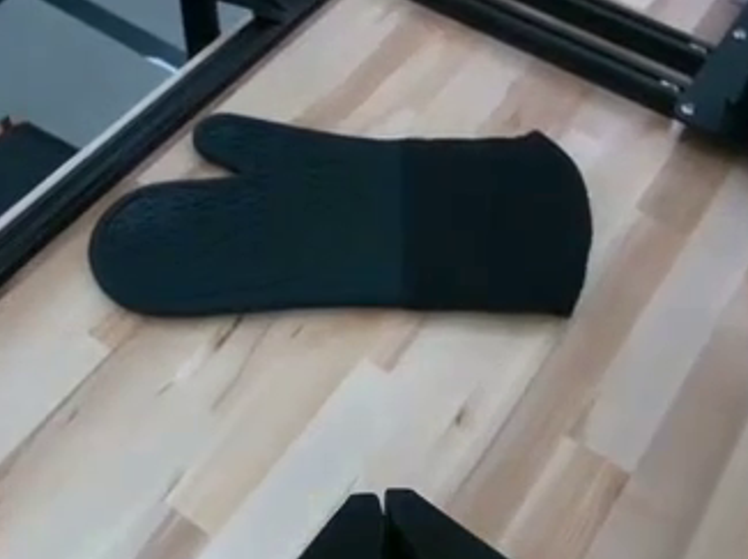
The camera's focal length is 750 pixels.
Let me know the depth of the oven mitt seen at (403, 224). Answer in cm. Roughly 51.1 cm.
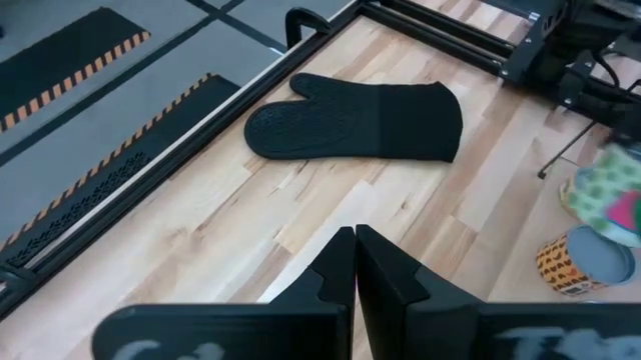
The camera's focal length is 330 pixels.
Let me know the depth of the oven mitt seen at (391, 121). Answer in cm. Roughly 51.3 cm.
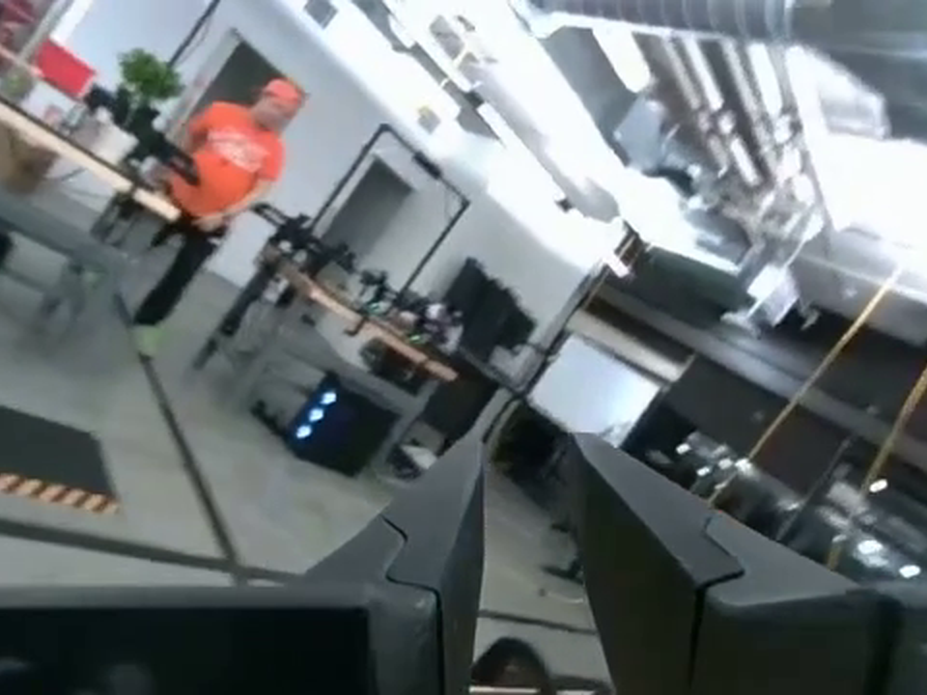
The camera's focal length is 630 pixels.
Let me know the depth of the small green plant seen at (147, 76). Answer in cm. Roughly 250.3 cm.
